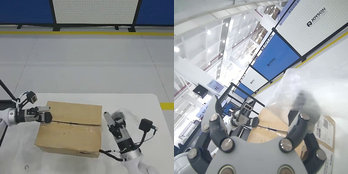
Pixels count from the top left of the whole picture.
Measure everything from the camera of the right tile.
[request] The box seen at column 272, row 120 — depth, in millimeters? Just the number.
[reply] 333
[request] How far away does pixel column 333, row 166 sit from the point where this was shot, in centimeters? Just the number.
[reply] 20.3
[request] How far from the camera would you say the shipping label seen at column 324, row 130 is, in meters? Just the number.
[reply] 0.232
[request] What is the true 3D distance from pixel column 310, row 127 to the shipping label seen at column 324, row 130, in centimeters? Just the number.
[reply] 23.3
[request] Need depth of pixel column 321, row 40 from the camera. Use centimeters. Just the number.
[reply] 170.5
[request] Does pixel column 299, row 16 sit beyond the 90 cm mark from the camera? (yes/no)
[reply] Yes.
